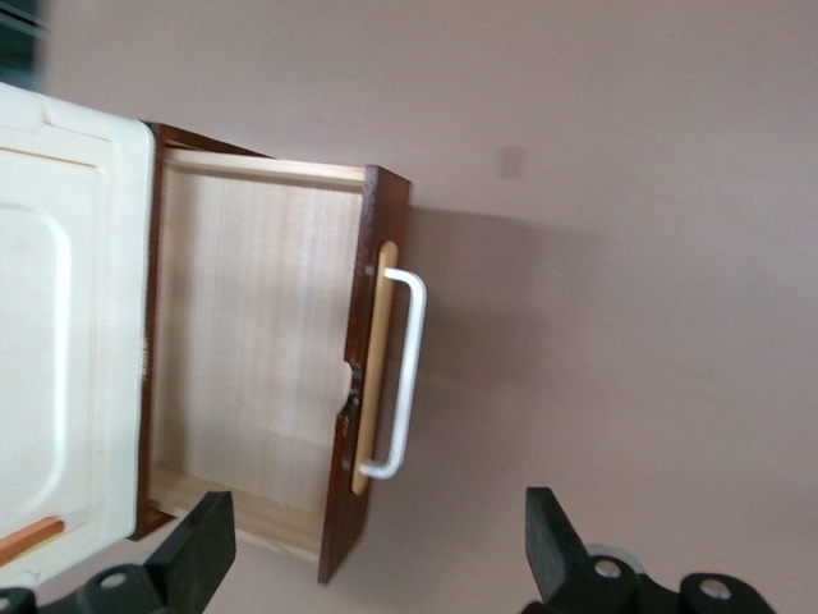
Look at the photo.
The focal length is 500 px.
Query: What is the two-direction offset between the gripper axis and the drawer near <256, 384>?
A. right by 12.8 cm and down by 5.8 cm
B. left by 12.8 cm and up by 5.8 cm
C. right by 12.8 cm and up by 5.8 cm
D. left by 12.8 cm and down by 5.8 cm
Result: D. left by 12.8 cm and down by 5.8 cm
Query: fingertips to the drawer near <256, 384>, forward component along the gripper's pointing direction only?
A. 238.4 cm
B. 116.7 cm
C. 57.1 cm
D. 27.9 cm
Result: D. 27.9 cm
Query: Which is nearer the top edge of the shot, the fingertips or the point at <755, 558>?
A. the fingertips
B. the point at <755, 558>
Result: A. the fingertips
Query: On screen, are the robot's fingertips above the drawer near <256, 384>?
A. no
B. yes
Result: A. no
